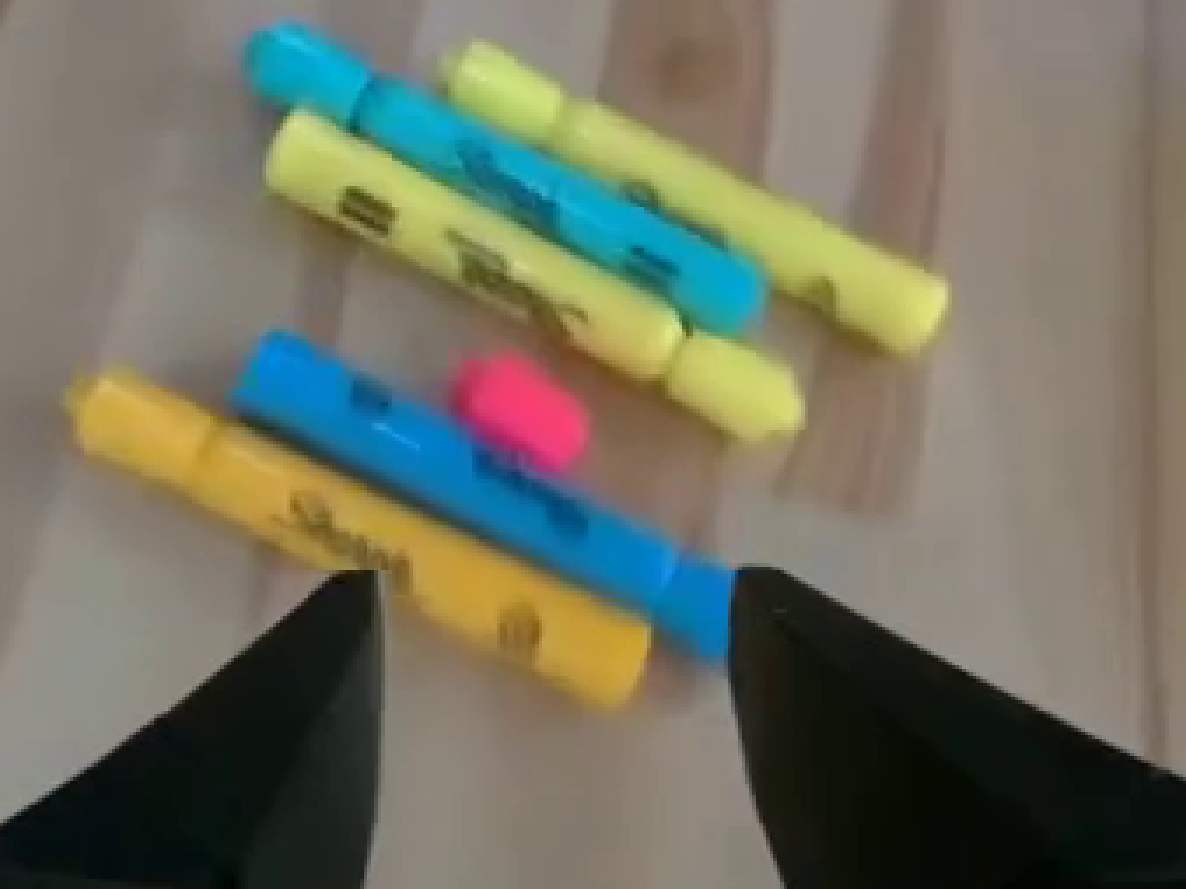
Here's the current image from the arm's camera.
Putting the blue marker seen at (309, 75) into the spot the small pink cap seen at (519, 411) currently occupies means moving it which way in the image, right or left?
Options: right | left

right

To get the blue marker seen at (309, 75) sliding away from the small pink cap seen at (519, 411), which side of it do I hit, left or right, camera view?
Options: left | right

right

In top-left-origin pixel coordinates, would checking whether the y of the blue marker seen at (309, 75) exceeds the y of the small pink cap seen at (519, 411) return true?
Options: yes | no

no

